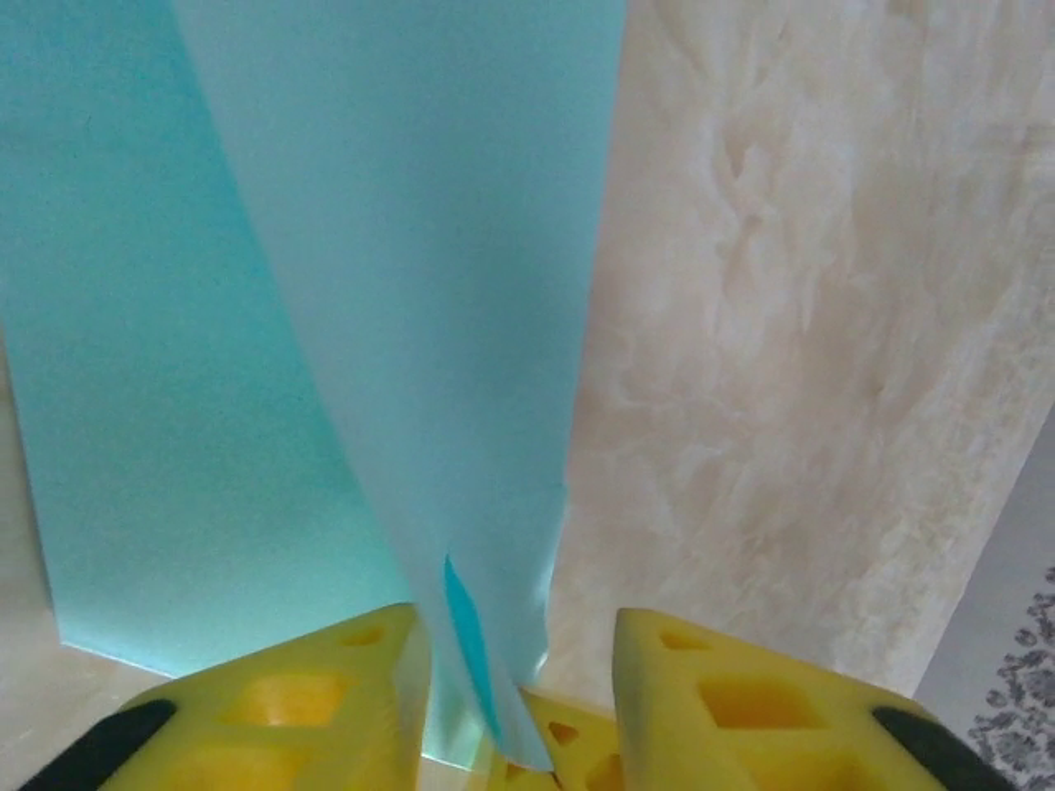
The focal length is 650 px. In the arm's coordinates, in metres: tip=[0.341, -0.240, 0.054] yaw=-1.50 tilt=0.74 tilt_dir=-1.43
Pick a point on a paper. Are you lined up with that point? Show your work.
Paper: pixel (416, 144)
Where the gripper would land if lowered vertically: (382, 524)
Offset right in the image ~ 0.012 m
Offset up in the image ~ 0.065 m
Image right, in the arm's axes = (cos(yaw), sin(yaw)) = (cos(-1.50), sin(-1.50)) = (0.071, -0.997)
Image up, in the arm's axes = (-sin(yaw), cos(yaw)) = (0.997, 0.071)
Move = offset right * image right + offset up * image up = 0.012 * (0.071, -0.997) + 0.065 * (0.997, 0.071) = (0.066, -0.007) m
Goal = tip + move = (0.341, -0.240) + (0.066, -0.007) = (0.407, -0.247) m
Length of the move = sqrt(0.066**2 + (-0.007)**2) = 0.066 m
Lined up (within 0.02 m)? 0.066 >= 0.02, so no
